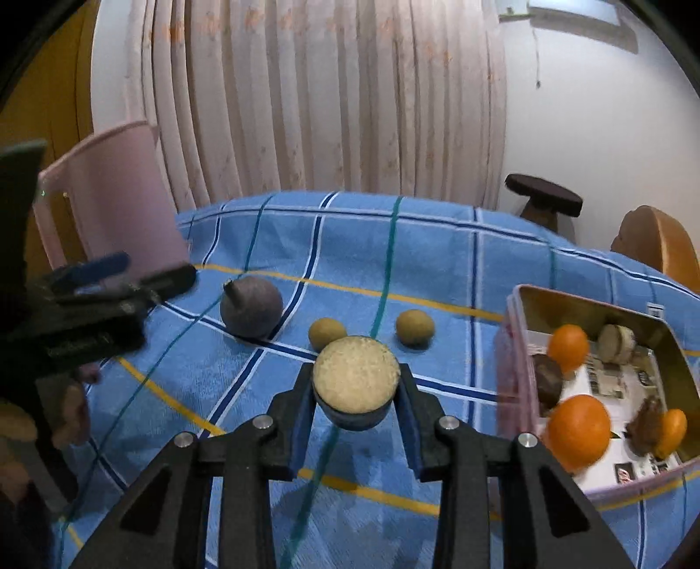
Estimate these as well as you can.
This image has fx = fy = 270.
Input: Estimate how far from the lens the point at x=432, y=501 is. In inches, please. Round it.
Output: 4 inches
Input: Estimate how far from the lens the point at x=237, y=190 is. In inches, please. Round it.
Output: 33 inches
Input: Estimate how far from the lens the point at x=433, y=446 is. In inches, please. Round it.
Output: 3 inches
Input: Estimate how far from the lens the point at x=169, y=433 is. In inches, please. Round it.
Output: 5 inches
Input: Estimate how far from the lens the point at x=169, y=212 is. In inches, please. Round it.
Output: 11 inches
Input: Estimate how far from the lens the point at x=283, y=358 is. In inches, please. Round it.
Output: 8 inches
